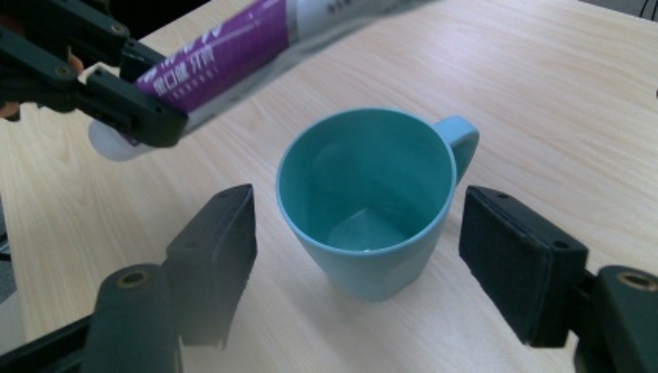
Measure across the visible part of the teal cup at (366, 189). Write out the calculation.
Physical size ≈ 8.6 cm
Edge pixels: (284, 155), (444, 221)
Size in the image = √((444 - 284)² + (221 - 155)²) = 173 px
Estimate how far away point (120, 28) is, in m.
0.16
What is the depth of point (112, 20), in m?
0.16
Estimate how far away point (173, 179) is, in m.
0.32
